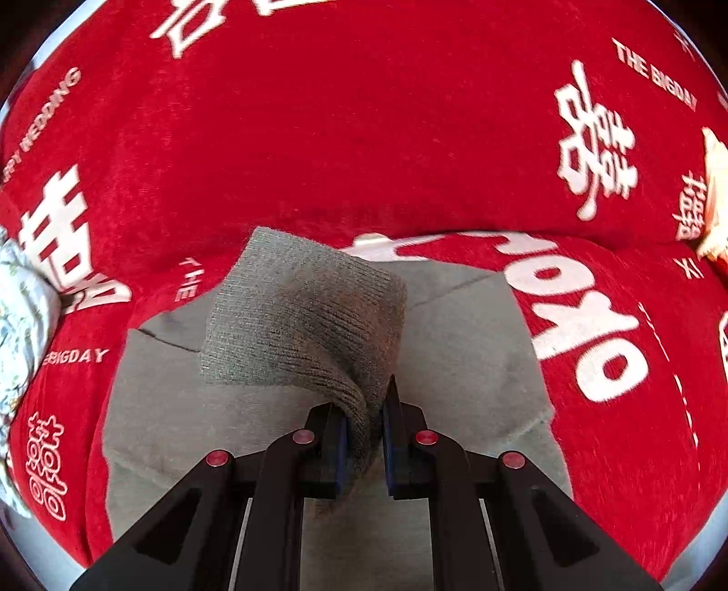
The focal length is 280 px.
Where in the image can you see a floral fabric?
[22, 318]

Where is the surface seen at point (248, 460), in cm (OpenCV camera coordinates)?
(-3.6, 4.6, 7.2)

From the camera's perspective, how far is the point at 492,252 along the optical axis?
0.310 metres

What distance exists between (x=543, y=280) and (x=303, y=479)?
0.310 m

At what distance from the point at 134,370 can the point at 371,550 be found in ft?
0.973

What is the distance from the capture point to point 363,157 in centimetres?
23.1

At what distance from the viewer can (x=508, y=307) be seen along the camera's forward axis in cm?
23.8

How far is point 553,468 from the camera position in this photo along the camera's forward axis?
5.51 inches

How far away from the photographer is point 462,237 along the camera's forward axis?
1.085 ft

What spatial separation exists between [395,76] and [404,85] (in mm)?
12

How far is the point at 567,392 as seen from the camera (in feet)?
0.614

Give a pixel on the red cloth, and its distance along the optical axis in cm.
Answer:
[364,136], 21.9 cm

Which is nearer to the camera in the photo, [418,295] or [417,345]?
[417,345]

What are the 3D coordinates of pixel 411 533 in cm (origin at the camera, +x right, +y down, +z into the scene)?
(2.9, 14.4, 13.8)

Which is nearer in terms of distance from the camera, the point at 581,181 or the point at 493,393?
the point at 493,393

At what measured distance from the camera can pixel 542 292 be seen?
0.260 meters

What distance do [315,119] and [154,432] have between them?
12.80 inches

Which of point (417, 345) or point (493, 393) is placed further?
point (417, 345)

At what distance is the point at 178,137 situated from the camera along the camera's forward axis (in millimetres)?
202
